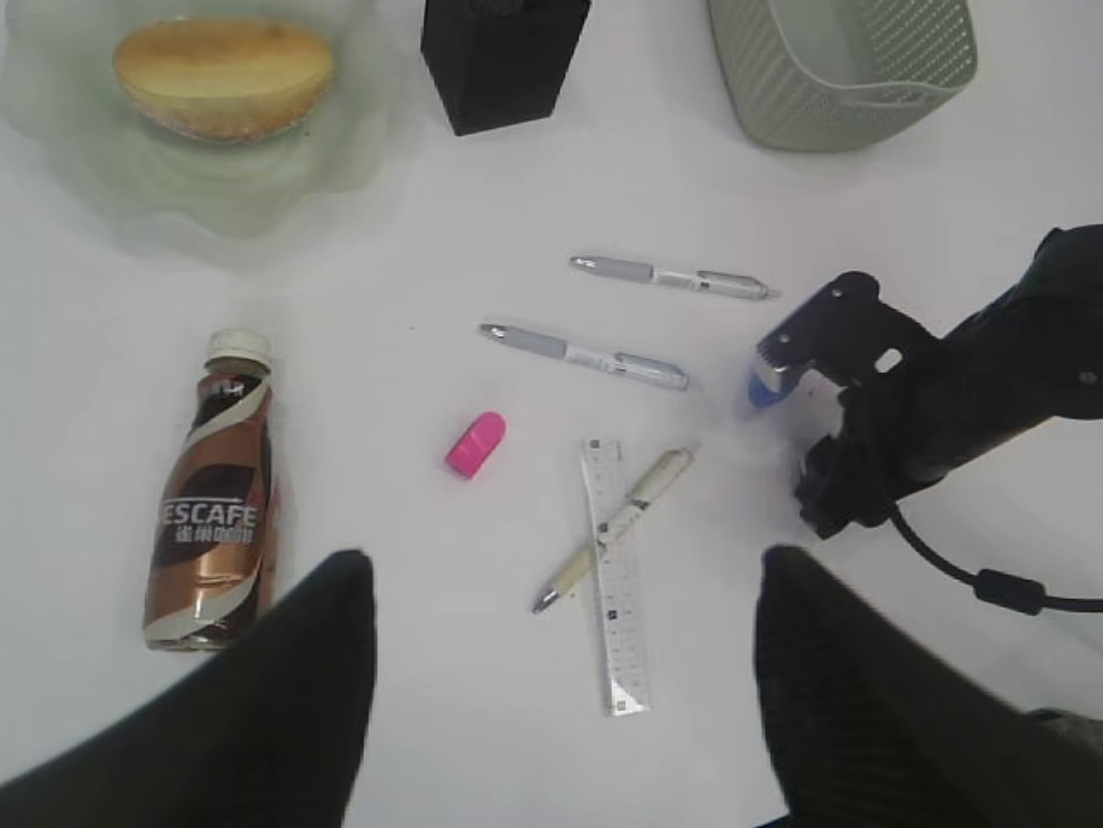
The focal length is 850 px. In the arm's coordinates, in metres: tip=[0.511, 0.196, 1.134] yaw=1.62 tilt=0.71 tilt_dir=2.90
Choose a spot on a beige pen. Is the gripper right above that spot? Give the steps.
Beige pen: at (612, 526)
Where the gripper would land: (391, 639)
Gap right in the image ≈ 0.123 m
Gap up in the image ≈ 0.065 m
Image right, in the arm's axes = (cos(yaw), sin(yaw)) = (cos(1.62), sin(1.62)) = (-0.049, 0.999)
Image up, in the arm's axes = (-sin(yaw), cos(yaw)) = (-0.999, -0.049)
Move = gap right · image right + gap up · image up = 0.123 · (-0.049, 0.999) + 0.065 · (-0.999, -0.049) = (-0.071, 0.120) m
New position = tip + move = (0.511, 0.196) + (-0.071, 0.120) = (0.440, 0.316) m
Distance to move = √((-0.071)² + 0.120²) = 0.139 m
Lined up (within 0.02 m)? 0.139 ≥ 0.02, so no
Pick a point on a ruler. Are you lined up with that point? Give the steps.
Ruler: at (619, 585)
Where the gripper would land: (391, 639)
Gap right in the image ≈ 0.129 m
Gap up in the image ≈ 0.032 m
Image right, in the arm's axes = (cos(yaw), sin(yaw)) = (cos(1.62), sin(1.62)) = (-0.049, 0.999)
Image up, in the arm's axes = (-sin(yaw), cos(yaw)) = (-0.999, -0.049)
Move = gap right · image right + gap up · image up = 0.129 · (-0.049, 0.999) + 0.032 · (-0.999, -0.049) = (-0.038, 0.127) m
New position = tip + move = (0.511, 0.196) + (-0.038, 0.127) = (0.473, 0.323) m
Distance to move = √((-0.038)² + 0.127²) = 0.133 m
Lined up (within 0.02 m)? 0.133 ≥ 0.02, so no
